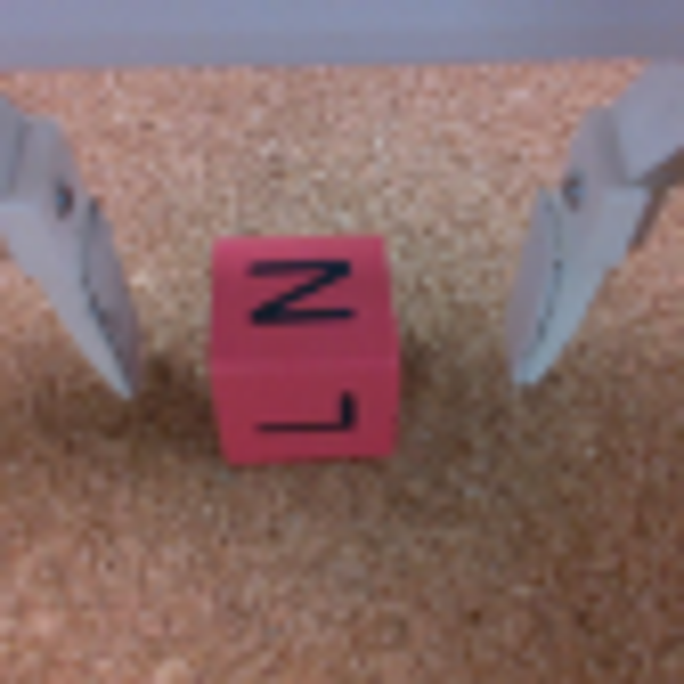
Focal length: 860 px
Operator: How far from the camera would you say pixel (289,134) is?
A) 0.444 meters B) 0.239 meters
Robot: B
Operator: Give an estimate of the distance between pixel (101,101) and pixel (606,606).
A) 0.187 meters B) 0.093 meters
Robot: A
Operator: What's the straight distance from pixel (354,264) over to pixel (134,622)?
A) 0.249 meters B) 0.078 meters C) 0.139 meters
Robot: B
Operator: what depth is pixel (134,622) at
A) 0.458 meters B) 0.224 meters C) 0.320 meters D) 0.157 meters
Robot: D
